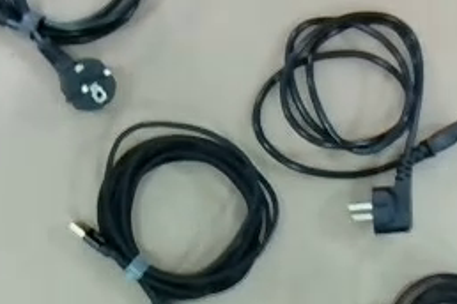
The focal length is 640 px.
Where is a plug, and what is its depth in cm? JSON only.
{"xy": [388, 209], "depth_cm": 45.8}
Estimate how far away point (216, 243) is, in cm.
46.8
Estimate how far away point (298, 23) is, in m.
0.49
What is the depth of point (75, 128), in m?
0.46
